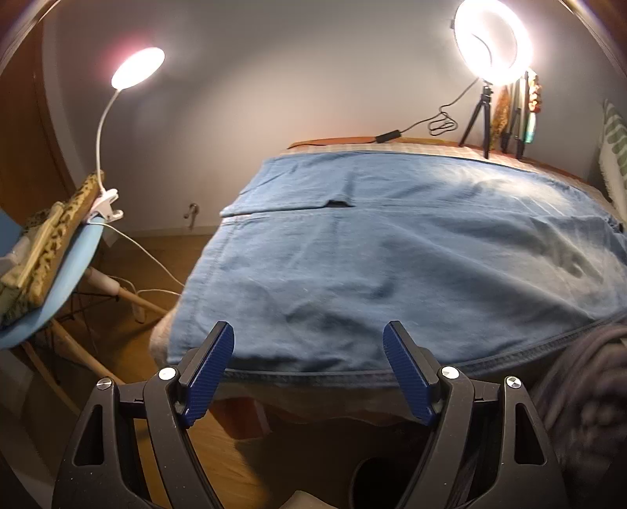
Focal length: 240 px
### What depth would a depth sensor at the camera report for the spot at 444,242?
9.2 in

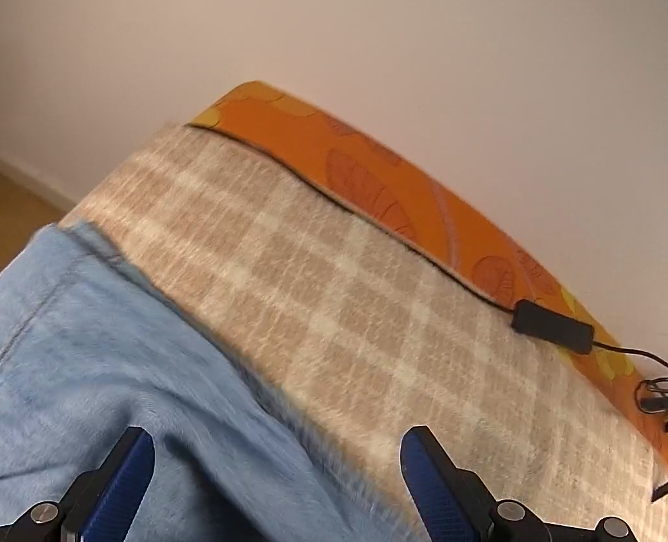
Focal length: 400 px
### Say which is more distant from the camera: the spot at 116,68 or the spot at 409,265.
the spot at 116,68

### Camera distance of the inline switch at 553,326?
9.2 in

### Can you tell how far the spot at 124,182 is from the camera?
6.8 in

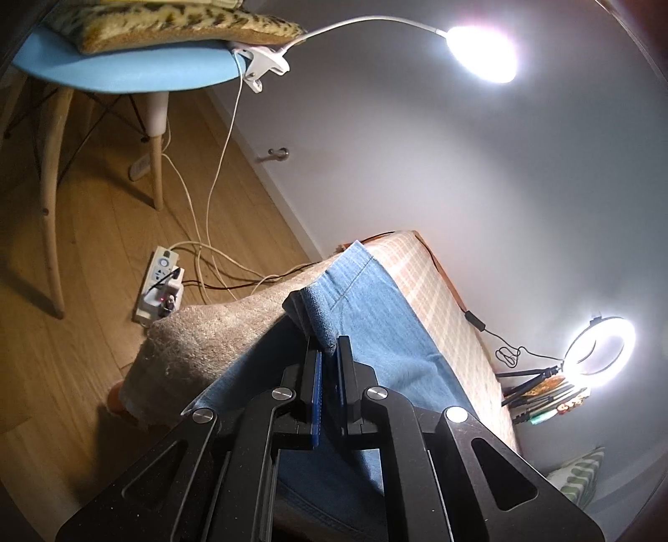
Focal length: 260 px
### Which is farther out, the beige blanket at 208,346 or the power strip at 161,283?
the power strip

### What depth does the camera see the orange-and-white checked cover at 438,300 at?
17.7 in

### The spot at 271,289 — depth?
8.5 in

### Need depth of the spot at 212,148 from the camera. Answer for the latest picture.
28.9 in

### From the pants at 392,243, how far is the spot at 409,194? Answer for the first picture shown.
4.7 in

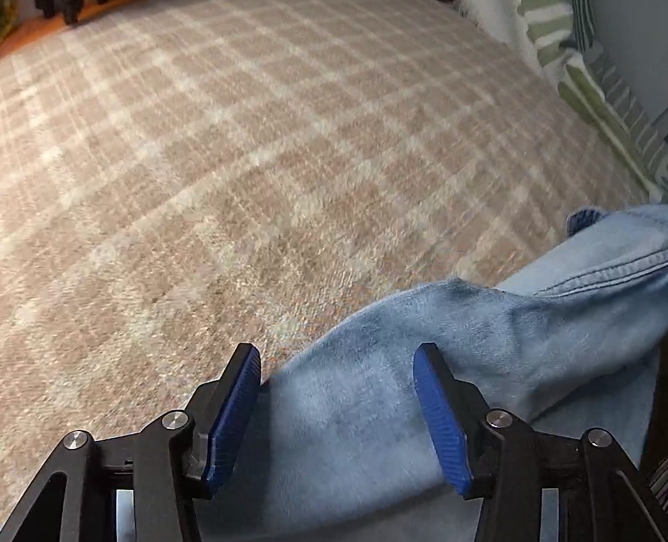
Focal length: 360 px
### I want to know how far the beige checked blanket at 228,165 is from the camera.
6.5 in

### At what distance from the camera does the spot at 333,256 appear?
6.2 in

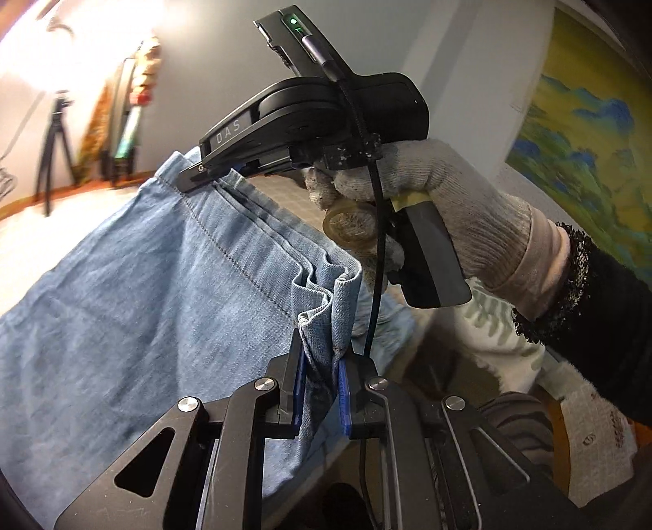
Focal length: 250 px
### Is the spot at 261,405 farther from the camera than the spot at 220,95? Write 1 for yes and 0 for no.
0

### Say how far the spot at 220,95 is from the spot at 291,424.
25.5 in

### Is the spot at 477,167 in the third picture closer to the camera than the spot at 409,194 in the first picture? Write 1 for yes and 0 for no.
0

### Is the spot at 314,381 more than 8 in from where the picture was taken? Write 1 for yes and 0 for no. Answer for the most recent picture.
0

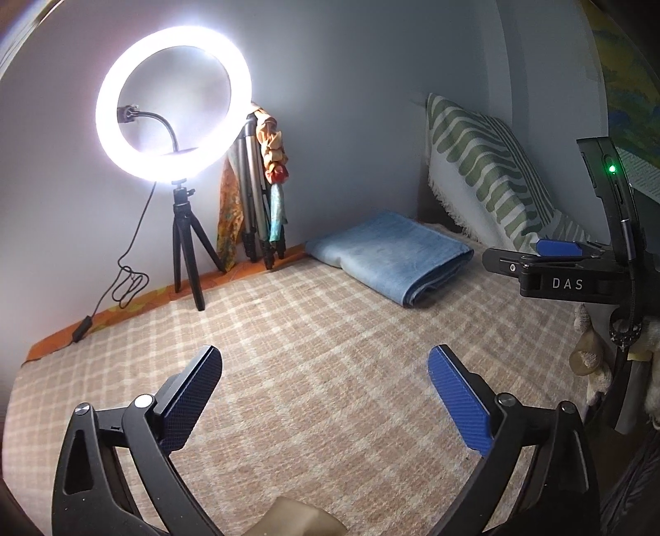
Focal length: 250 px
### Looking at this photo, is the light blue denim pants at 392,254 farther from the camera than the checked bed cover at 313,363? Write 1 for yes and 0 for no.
1

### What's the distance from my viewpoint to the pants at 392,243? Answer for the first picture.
9.6 in

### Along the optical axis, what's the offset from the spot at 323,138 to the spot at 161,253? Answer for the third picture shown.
-9.9 in

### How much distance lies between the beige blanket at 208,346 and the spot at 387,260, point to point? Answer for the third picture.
10.9 in

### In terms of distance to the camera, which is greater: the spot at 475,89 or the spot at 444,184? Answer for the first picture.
the spot at 475,89

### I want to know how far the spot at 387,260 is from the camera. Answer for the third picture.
14.1 in

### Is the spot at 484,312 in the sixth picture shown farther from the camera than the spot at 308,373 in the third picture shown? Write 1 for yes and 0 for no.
1

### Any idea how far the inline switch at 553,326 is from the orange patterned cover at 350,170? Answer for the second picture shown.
6.6 in

